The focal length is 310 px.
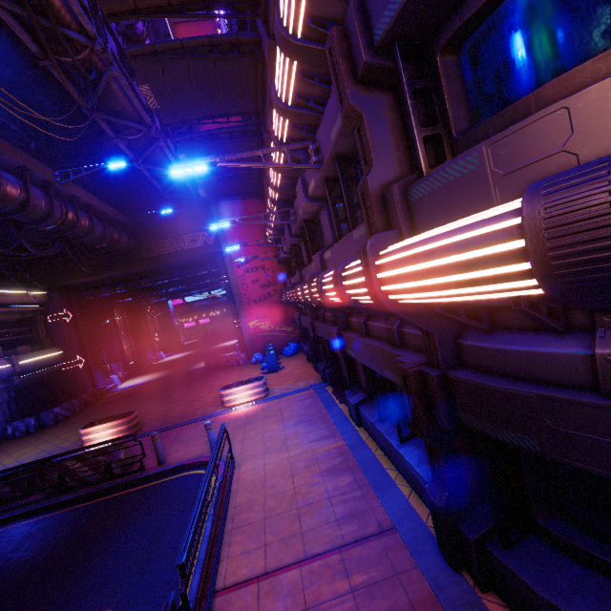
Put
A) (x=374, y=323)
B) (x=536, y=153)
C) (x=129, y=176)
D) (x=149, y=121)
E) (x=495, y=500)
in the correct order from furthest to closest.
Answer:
(x=129, y=176) → (x=149, y=121) → (x=374, y=323) → (x=495, y=500) → (x=536, y=153)

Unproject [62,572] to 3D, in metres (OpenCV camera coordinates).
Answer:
(-5.18, 5.69, 6.52)

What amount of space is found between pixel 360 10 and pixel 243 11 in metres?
11.2

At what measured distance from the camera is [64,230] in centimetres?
1631

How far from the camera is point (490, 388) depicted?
3.26 meters

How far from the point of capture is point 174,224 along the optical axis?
80.9 ft

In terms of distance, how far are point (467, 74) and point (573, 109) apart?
1773mm

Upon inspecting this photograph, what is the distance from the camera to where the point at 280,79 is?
6.52m

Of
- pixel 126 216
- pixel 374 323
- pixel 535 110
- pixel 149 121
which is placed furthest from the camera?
pixel 126 216

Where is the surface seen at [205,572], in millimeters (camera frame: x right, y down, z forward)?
(-1623, 4340, 4969)

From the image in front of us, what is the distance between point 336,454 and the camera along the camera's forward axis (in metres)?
8.12

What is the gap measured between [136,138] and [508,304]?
61.9 ft

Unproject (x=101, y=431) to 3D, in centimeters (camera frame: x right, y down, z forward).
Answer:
(-890, 548, 1334)

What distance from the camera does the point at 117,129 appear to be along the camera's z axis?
1502 centimetres

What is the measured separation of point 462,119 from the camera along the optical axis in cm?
357

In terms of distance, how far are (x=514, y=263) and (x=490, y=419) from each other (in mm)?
2000

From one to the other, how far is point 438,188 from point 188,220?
24.8 metres

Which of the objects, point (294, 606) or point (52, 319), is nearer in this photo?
point (294, 606)

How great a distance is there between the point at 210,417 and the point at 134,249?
17.1 m

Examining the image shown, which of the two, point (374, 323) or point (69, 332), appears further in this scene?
point (69, 332)

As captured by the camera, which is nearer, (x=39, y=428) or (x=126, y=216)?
(x=39, y=428)

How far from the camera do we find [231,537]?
20.0ft

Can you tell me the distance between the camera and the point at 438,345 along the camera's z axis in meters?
3.95
